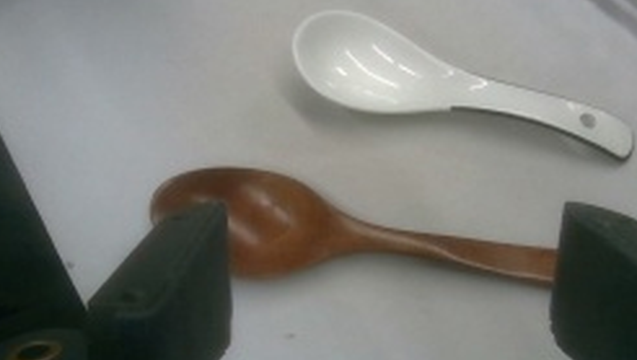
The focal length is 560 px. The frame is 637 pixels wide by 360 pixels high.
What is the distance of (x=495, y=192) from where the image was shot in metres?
0.209

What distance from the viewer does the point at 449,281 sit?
196mm

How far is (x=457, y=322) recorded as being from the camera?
0.189m

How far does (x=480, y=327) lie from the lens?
0.188 m

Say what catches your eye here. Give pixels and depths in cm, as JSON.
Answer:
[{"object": "white ceramic spoon", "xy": [415, 84], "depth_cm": 22.0}, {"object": "brown wooden spoon", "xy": [337, 234], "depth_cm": 19.7}]

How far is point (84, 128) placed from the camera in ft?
0.807

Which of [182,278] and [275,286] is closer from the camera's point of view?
[182,278]

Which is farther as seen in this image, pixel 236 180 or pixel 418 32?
pixel 418 32

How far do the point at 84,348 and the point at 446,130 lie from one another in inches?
7.05

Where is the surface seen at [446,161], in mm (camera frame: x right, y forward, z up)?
(50, 217, 7)

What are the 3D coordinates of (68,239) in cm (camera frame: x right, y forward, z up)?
(-9.7, 22.2, -2.3)

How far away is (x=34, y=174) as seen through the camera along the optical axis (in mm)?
238

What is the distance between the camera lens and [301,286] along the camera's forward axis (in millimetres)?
202

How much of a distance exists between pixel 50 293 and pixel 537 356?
8.34 inches

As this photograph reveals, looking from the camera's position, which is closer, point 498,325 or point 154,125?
point 498,325

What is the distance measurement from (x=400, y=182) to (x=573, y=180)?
0.212 feet

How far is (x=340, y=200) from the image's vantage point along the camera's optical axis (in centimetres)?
21.5

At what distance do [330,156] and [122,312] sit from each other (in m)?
0.162
